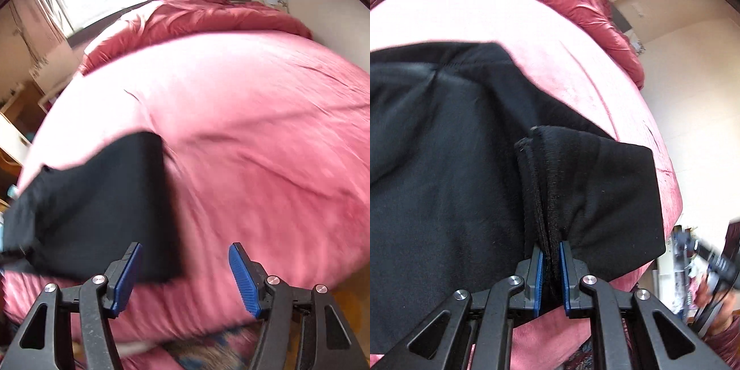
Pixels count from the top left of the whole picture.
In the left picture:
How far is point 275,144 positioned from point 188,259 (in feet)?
0.63

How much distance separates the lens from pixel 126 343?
14.0 centimetres

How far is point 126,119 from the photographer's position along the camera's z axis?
0.33m

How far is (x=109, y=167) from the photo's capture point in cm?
20.6

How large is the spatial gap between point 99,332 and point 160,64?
647mm

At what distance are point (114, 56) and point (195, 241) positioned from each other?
1.11 meters

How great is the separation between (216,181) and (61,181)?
0.23 metres

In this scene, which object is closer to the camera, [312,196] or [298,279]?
[298,279]

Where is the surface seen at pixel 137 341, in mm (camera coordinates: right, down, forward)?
(-57, 186, 141)

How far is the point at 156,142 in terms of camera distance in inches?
8.64

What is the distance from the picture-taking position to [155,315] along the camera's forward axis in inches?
5.98

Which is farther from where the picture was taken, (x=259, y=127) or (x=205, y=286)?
(x=259, y=127)

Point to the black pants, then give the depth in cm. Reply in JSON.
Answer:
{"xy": [101, 210], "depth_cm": 18.8}

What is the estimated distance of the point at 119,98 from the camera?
40.3 cm

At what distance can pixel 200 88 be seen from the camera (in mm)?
332

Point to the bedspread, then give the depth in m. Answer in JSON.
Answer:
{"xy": [271, 156], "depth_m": 0.215}

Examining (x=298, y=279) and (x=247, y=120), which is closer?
(x=298, y=279)

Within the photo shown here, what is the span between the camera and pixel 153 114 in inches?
12.34

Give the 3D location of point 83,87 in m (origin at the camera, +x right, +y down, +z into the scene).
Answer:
(-0.464, -0.459, 0.617)
